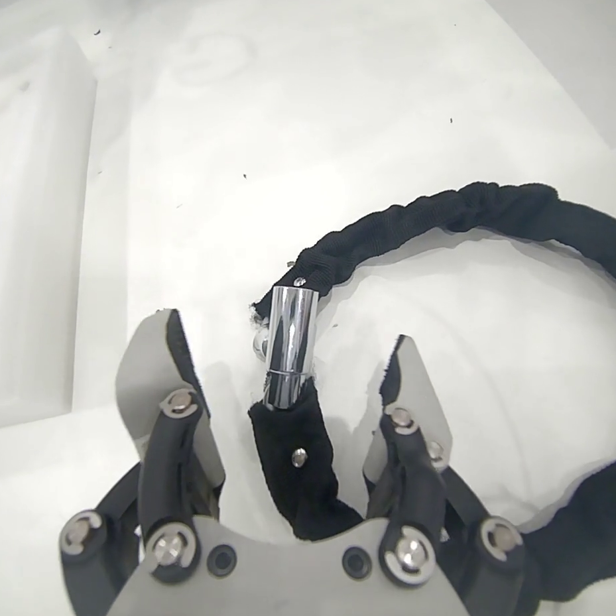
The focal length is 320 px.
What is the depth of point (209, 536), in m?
0.061
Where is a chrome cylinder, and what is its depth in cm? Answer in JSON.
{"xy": [289, 344], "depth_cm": 11.5}
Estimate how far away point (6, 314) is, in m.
0.145
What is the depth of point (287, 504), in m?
0.115
